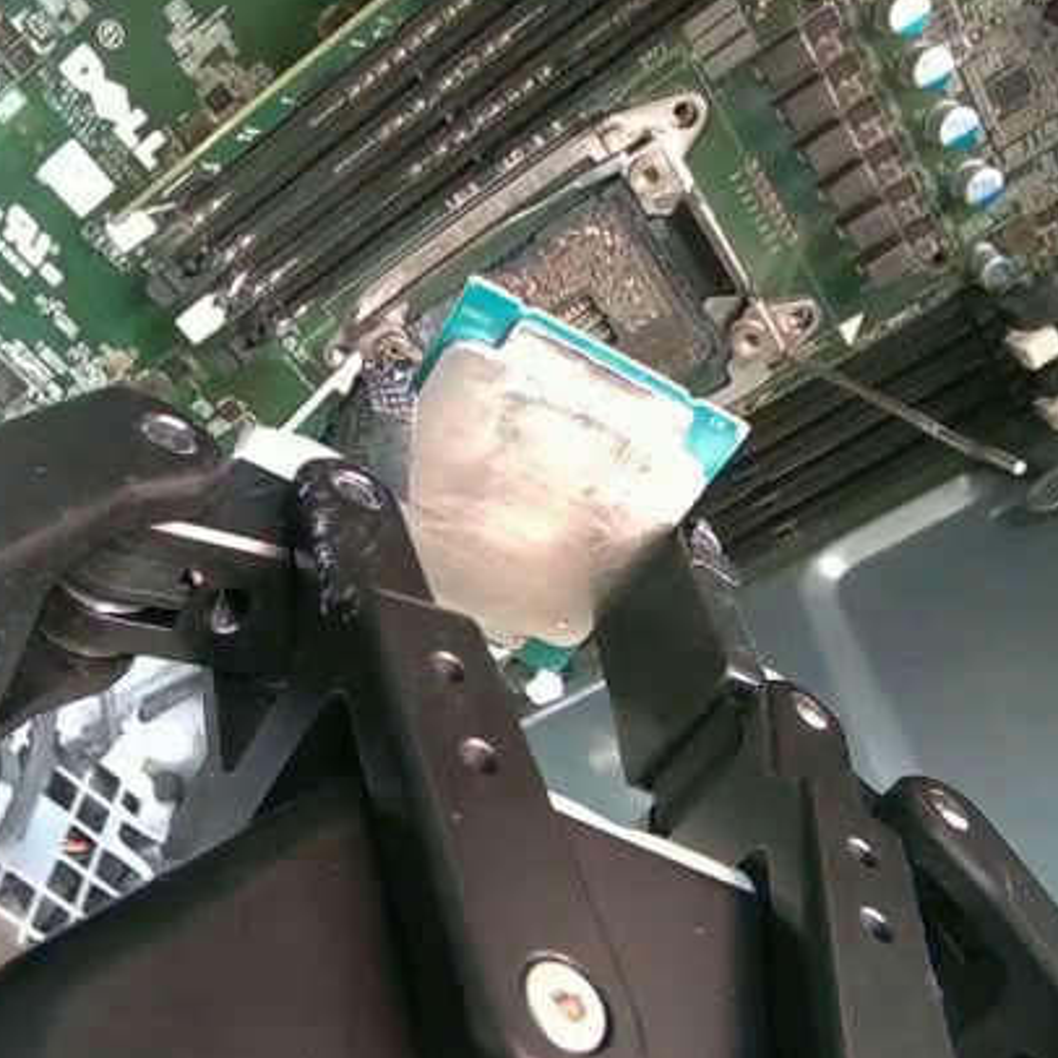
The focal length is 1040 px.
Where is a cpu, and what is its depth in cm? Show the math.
Position in the image: (551, 480)
Edges: (413, 417), (644, 548)
Size in pixels = √((644 - 413)² + (548 - 417)²) = 266 px
Actual size ≈ 3.9 cm
Depth = focal length · actual size / size in pixels = 1040 · 3.9 / 266 = 15.2 cm
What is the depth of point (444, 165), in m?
0.22
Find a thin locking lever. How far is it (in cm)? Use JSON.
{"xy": [908, 410], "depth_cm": 25.5}
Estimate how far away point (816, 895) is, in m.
0.09
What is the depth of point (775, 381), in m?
0.25
